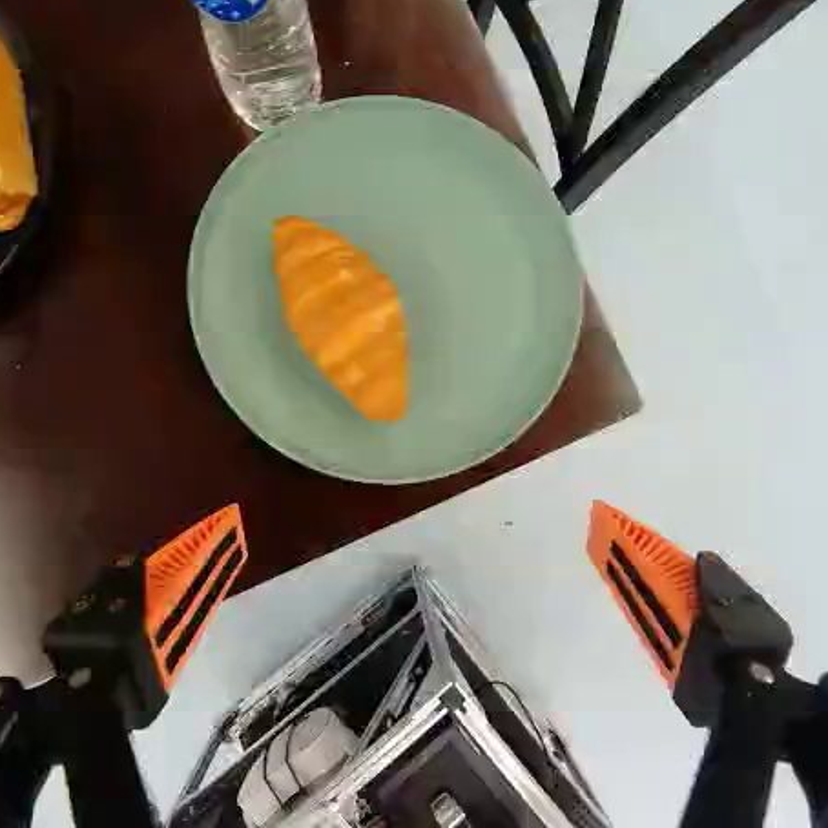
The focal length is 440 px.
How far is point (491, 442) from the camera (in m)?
0.283
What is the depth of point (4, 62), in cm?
26.5
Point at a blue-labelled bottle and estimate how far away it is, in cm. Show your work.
Position in the image: (265, 51)
Opposite edges: (207, 44), (310, 27)
Size in pixels = sqrt((310 - 207)^2 + (44 - 27)^2) = 104 px
Actual size ≈ 5.7 cm
Distance from the camera = focal length * actual size / size in pixels = 440 * 5.7 / 104 = 24.1 cm
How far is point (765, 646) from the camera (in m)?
0.104
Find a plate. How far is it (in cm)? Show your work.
Position in the image: (498, 362)
Opposite edges: (186, 289), (584, 289)
Size in pixels = 584 - 186 = 398 px
Actual size ≈ 25.7 cm
Distance from the camera = focal length * actual size / size in pixels = 440 * 25.7 / 398 = 28.4 cm
